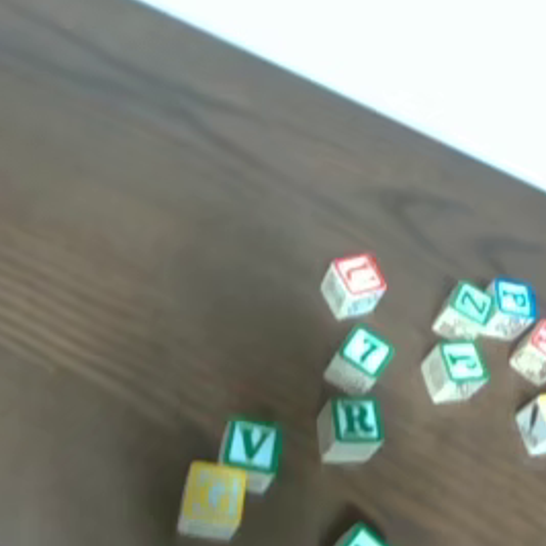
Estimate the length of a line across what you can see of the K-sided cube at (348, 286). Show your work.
True span ≈ 4.4 cm
Opposite edges: (322, 293), (383, 279)
Span in pixels = sqrt((383 - 322)^2 + (293 - 279)^2) = 63 px
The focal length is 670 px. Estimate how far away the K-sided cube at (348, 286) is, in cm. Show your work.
Distance from the camera = focal length * true span / span in pixels = 670 * 4.4 / 63 = 46.8 cm
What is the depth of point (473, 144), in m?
0.586
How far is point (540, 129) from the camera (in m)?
0.555
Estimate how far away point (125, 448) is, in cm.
37.4
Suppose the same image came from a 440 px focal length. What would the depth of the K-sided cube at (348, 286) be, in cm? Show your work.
Distance from the camera = focal length * true span / span in pixels = 440 * 4.4 / 63 = 30.7 cm
